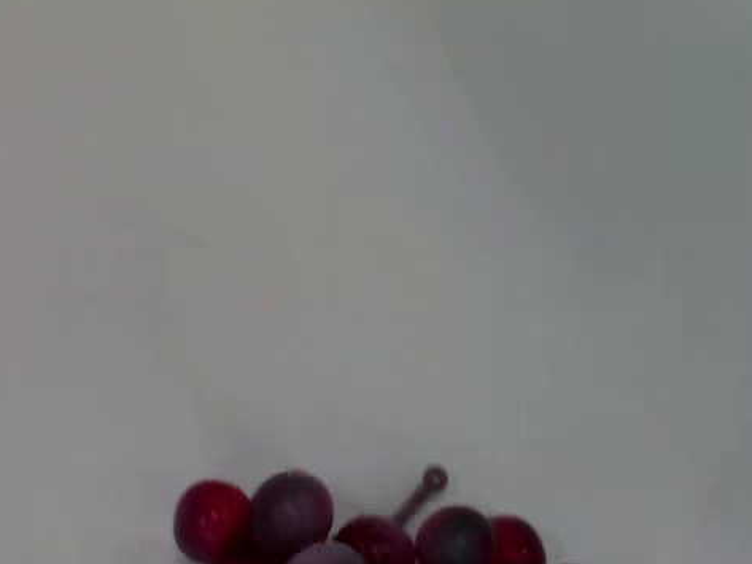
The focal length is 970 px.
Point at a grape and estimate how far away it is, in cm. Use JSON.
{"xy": [213, 510], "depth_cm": 21.6}
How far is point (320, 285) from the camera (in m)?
0.281
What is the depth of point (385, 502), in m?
0.251
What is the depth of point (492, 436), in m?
0.262
